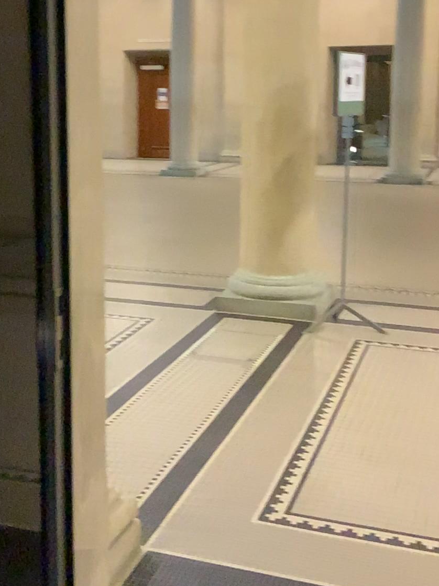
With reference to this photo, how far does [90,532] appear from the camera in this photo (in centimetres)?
241

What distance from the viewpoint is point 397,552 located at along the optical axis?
294cm

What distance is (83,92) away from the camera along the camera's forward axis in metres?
2.17

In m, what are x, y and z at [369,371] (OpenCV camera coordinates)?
(0.83, 0.43, 4.73)

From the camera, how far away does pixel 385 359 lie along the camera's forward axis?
4946 millimetres

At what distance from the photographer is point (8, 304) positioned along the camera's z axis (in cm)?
172

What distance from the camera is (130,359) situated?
16.1 ft

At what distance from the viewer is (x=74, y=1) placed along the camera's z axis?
209cm

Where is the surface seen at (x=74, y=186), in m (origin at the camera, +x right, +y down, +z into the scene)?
(-0.38, -0.28, 2.19)

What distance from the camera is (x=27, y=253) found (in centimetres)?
174

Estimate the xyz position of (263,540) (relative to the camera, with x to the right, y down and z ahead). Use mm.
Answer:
(151, 852, 3015)

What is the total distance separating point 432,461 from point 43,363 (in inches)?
88.7

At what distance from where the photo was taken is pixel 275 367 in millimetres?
4782
